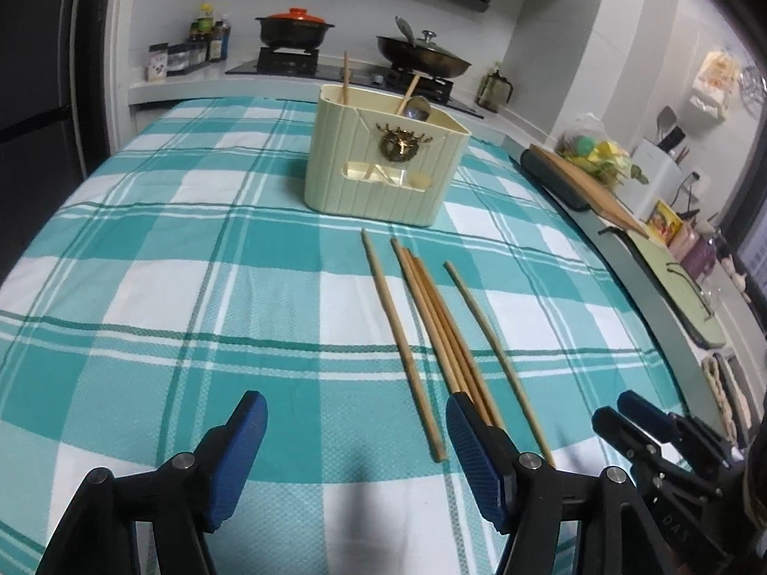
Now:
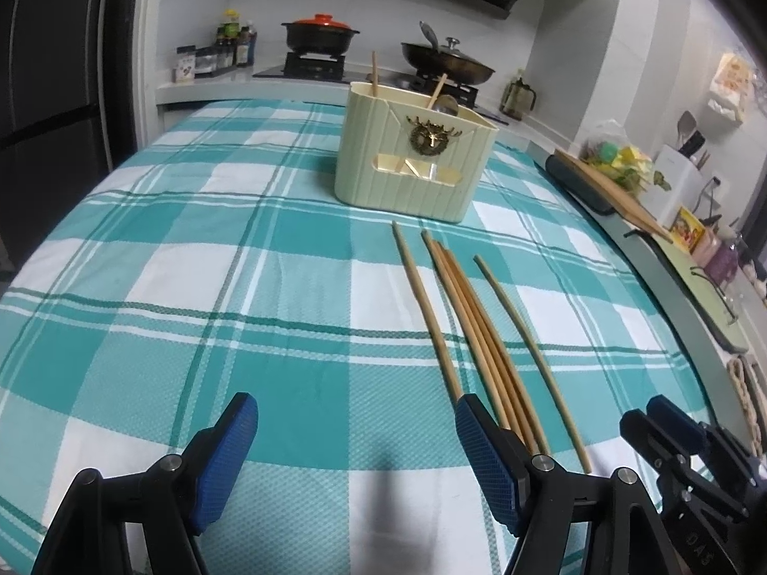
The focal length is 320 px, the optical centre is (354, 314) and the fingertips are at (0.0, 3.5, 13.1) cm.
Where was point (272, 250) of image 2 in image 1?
[243, 265]
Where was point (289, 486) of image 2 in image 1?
[269, 500]
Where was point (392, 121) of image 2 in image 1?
[361, 129]
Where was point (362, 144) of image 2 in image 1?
[331, 152]
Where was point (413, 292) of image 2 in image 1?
[381, 303]
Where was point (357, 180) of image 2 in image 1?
[327, 188]
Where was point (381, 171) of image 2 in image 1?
[351, 179]
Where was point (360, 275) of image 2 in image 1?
[329, 287]
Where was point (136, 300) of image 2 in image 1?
[113, 322]
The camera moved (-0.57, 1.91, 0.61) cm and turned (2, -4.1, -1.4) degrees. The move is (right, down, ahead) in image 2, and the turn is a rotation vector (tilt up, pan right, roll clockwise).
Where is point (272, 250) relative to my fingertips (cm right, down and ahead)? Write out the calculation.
Same point in image 1: (243, 265)
Lens distortion: small
With the camera's turn undone = (243, 265) rotated by (-2, 4.1, 1.4) degrees = (270, 275)
Parallax in y = 275 - 250 = 25 px
Pixels from centre = 275 - 314 = -39 px
Depth = (focal length * move down - pixels from centre * move ahead) / parallax = (320 * 1.91 - (-39) * 0.61) / 25 = (611.2 - (-23.79)) / 25 = 634.99 / 25 = 25.4 cm
Right of the camera ≈ -6.8 cm
Down from the camera ≈ -5.2 cm
From the fingertips = (right, down, depth) - fingertips = (-6.8, -5.2, 25.4) - (0.0, 3.5, 13.1) = (-6.8, -8.7, 12.3) cm
Between the fingers? no
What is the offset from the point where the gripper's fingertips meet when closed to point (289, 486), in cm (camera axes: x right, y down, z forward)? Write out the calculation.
Same point in image 1: (269, 500)
Lens distortion: too large to triangulate
Estimated depth ≈ 14.2 cm
Right of the camera ≈ -3.3 cm
Down from the camera ≈ 8.7 cm
From the fingertips = (right, down, depth) - fingertips = (-3.3, 8.7, 14.2) - (0.0, 3.5, 13.1) = (-3.3, 5.2, 1.1) cm
Between the fingers? no
